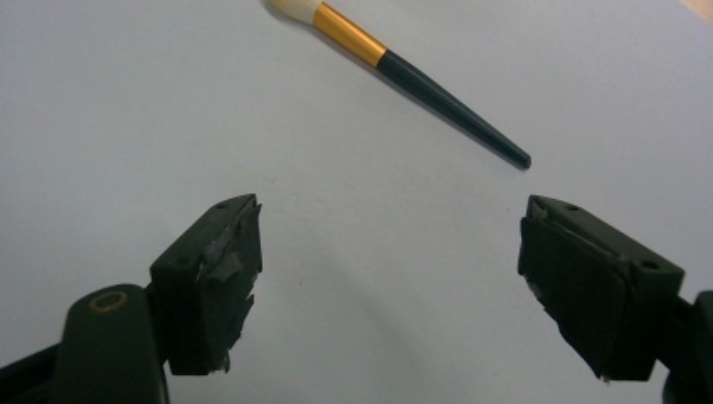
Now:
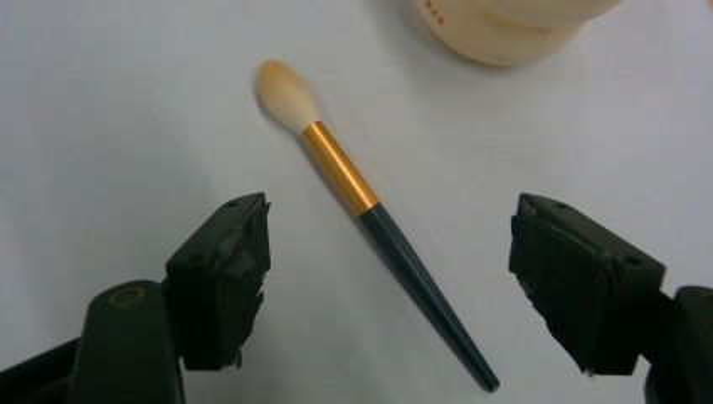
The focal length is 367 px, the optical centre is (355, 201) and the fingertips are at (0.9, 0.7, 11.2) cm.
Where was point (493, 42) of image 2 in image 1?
out of view
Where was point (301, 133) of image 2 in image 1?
[313, 19]
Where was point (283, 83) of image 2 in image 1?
out of view
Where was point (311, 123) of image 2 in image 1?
[318, 5]
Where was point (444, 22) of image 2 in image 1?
out of view
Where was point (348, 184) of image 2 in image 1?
[360, 39]
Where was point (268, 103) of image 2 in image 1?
[280, 2]
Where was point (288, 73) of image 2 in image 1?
out of view
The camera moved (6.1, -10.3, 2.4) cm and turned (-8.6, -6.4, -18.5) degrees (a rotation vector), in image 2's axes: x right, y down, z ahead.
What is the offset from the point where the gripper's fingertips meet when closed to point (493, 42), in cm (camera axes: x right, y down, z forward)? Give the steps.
Match in image 1: out of view, so can't triangulate
Estimated depth: about 17.5 cm
Right of the camera = (x - centre x) * depth / focal length = (493 - 355) * 17.5 / 367 = 6.6 cm
Down from the camera = (y - centre y) * depth / focal length = (42 - 201) * 17.5 / 367 = -7.6 cm
From the fingertips = (right, down, depth) - fingertips = (6.6, -7.6, 17.5) - (0.9, 0.7, 11.2) = (5.7, -8.3, 6.3) cm
Would the fingertips close on that exact spot? no
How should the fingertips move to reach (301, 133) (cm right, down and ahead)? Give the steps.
Match in image 1: (313, 19)
Lens distortion: small
With the camera's turn undone = (313, 19) rotated by (8.6, 6.4, 18.5) degrees = (427, -53)
Shift in y = -53 - 133 = -186 px
Pixels from centre = -53 - 201 = -254 px
Depth = (focal length * move down - pixels from centre * move ahead) / shift = (367 * (-10.3) - (-254) * 2.4) / (-186) = (-3780.1 - (-609.6)) / (-186) = -3170.5 / (-186) = 17.0 cm
Right of the camera = (x - centre x) * depth / focal length = (301 - 355) * 17.0 / 367 = -2.5 cm
Down from the camera = (y - centre y) * depth / focal length = (133 - 201) * 17.0 / 367 = -3.1 cm
From the fingertips = (right, down, depth) - fingertips = (-2.5, -3.1, 17.0) - (0.9, 0.7, 11.2) = (-3.4, -3.8, 5.8) cm
Would the fingertips close on that exact spot? no
